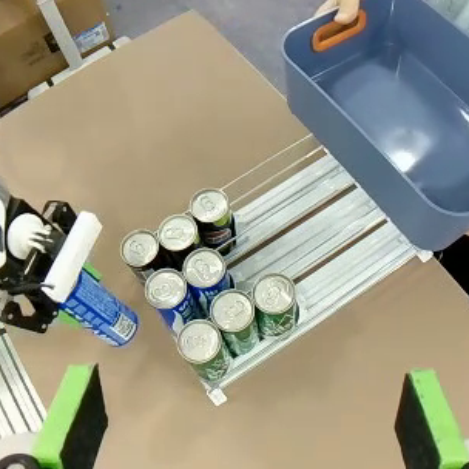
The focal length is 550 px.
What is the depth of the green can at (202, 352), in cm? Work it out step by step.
True size ≈ 4.6 cm
Endpoints: (190, 363), (220, 336)
Apparent size = √((220 - 190)² + (363 - 336)²) = 40 px
Distance from the camera = focal length · true size / apparent size = 550 · 4.6 / 40 = 63.2 cm
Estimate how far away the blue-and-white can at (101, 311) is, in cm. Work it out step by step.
True size ≈ 4.6 cm
Endpoints: (90, 328), (113, 295)
Apparent size = √((113 - 90)² + (328 - 295)²) = 40 px
Distance from the camera = focal length · true size / apparent size = 550 · 4.6 / 40 = 63.2 cm
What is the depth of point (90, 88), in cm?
100.7
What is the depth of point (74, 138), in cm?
95.8
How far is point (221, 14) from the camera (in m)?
2.29
